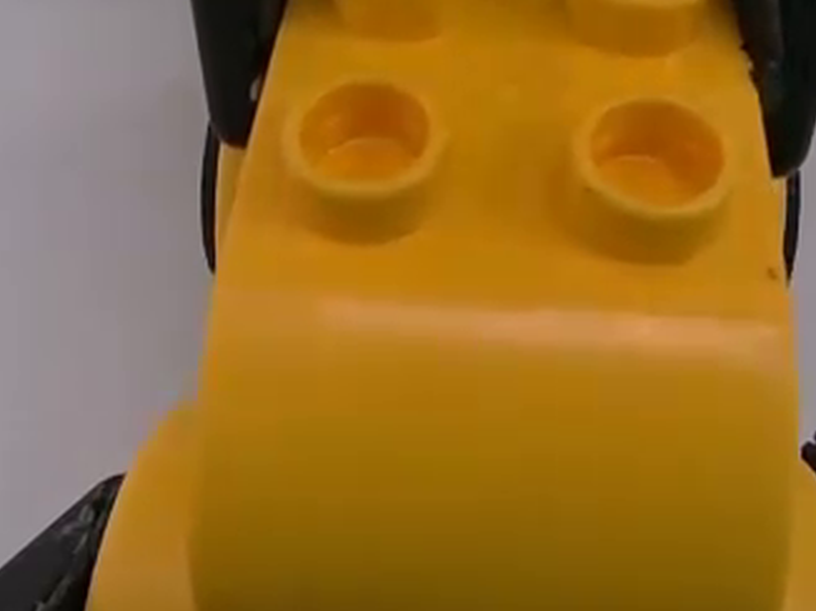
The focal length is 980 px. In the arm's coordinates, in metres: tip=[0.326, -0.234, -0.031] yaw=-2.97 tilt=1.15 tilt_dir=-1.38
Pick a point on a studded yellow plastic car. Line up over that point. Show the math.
Studded yellow plastic car: pixel (496, 494)
Going straight down, the gripper lands at: (424, 534)
Error right in the image ≈ 0.007 m
Error up in the image ≈ -0.012 m (as if seen from straight overhead; perspective puts the point's pixel above the landing spot)
Image right, in the arm's axes = (cos(yaw), sin(yaw)) = (cos(-2.97), sin(-2.97)) = (-0.985, -0.171)
Image up, in the arm's axes = (-sin(yaw), cos(yaw)) = (0.171, -0.985)
Move = error right × image right + error up × image up = 0.007 × (-0.985, -0.171) + (-0.012) × (0.171, -0.985) = (-0.009, 0.011) m
Goal = tip + move = (0.326, -0.234) + (-0.009, 0.011) = (0.317, -0.223) m
Length of the move = √((-0.009)² + 0.011²) = 0.014 m
Lined up to begin with (within 0.02 m)? 0.014 < 0.02, so yes
